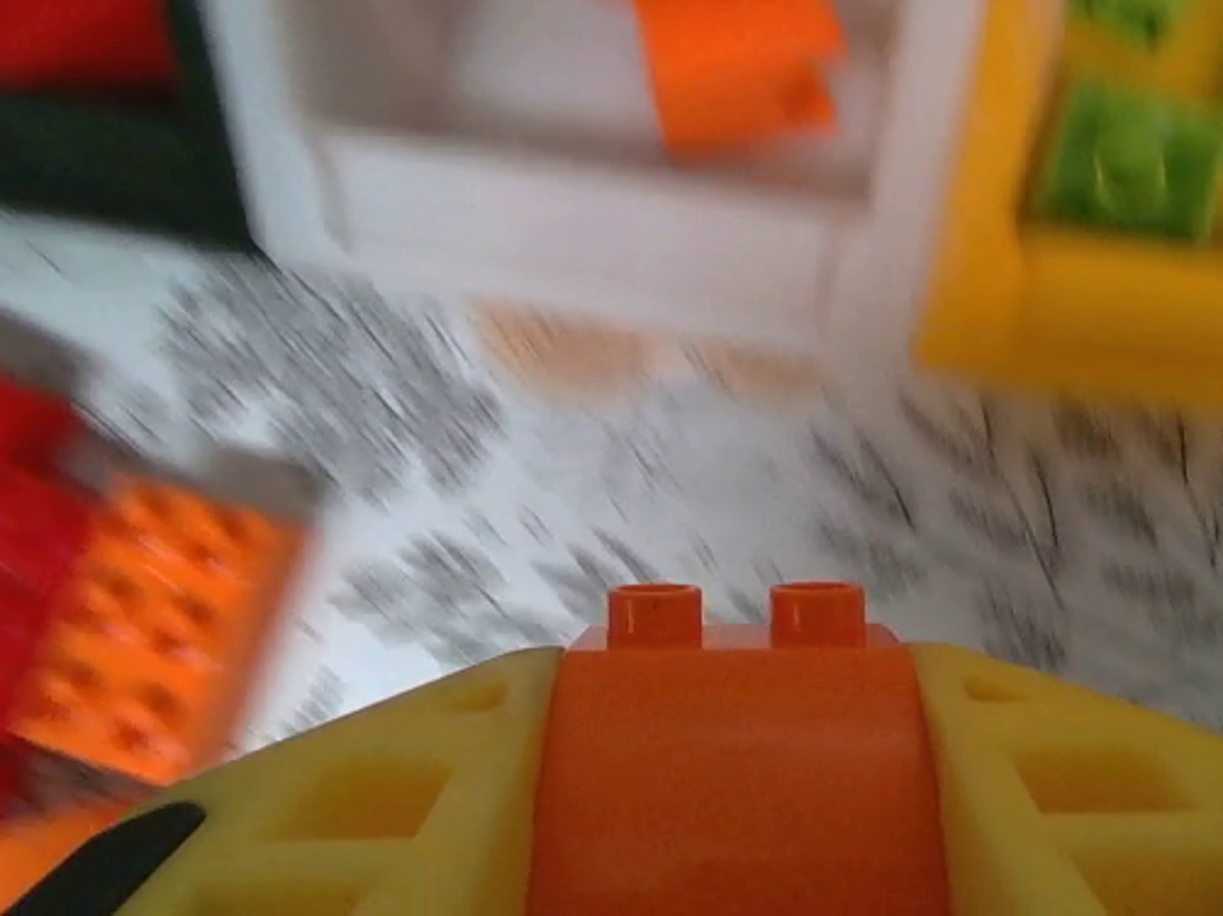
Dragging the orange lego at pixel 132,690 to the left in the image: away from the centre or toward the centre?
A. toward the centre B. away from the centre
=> B. away from the centre
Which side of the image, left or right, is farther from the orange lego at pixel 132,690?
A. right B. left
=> A. right
